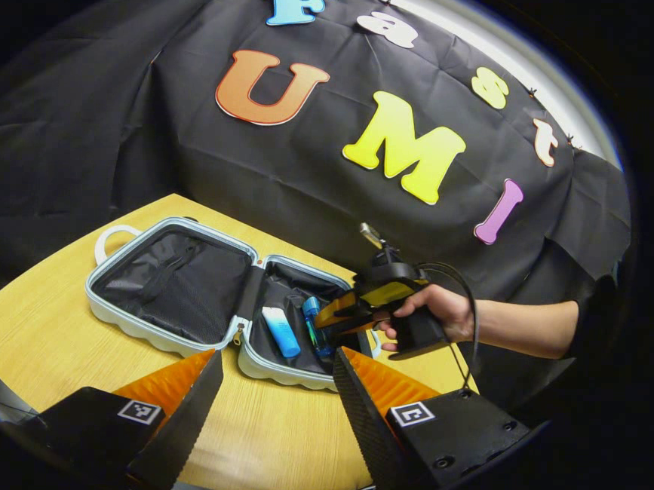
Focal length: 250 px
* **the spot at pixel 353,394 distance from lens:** 4.0 inches
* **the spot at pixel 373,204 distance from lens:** 28.5 inches
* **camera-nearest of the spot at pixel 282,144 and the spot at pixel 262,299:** the spot at pixel 262,299
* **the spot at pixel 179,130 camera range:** 21.9 inches
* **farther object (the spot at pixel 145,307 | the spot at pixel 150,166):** the spot at pixel 150,166
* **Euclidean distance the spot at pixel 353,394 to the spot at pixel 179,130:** 31.7 inches
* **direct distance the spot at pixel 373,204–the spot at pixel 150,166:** 29.0 inches
